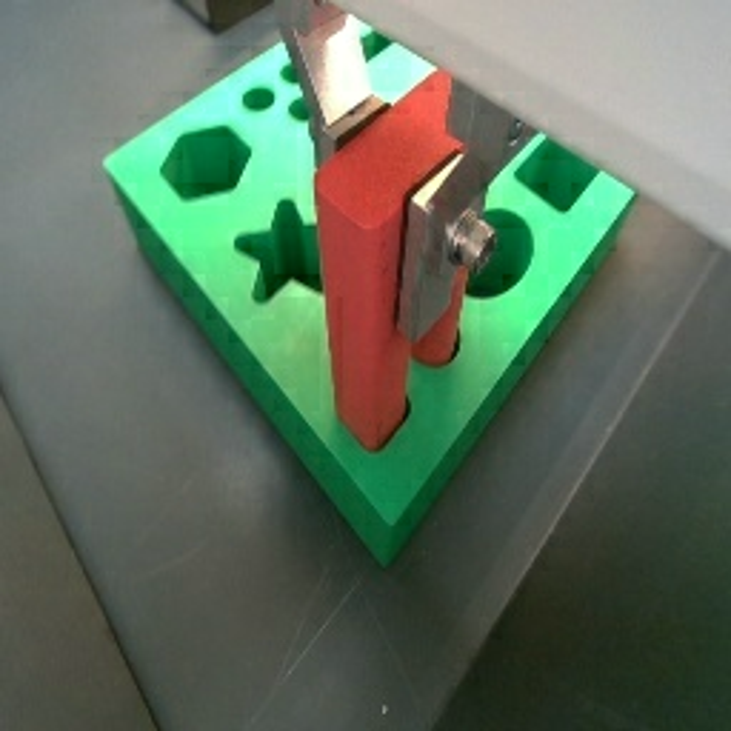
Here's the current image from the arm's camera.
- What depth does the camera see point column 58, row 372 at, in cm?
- Roughly 25.7 centimeters.
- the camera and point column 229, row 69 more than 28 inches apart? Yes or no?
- no
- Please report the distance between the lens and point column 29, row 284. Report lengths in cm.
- Its depth is about 28.5 centimeters.
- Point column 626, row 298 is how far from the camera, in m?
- Estimated at 0.281 meters.
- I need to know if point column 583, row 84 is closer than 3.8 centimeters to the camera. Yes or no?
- no
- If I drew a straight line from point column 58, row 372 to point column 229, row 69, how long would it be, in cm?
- Around 24.2 centimeters, point to point.
